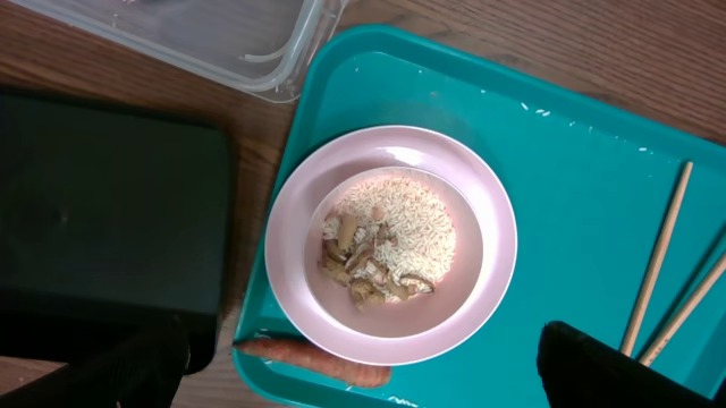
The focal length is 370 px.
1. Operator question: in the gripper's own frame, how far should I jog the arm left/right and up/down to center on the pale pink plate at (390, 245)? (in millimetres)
20mm to the right / 71mm down
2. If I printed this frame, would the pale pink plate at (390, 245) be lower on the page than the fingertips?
no
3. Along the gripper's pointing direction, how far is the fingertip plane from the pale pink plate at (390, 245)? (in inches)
about 6.1in
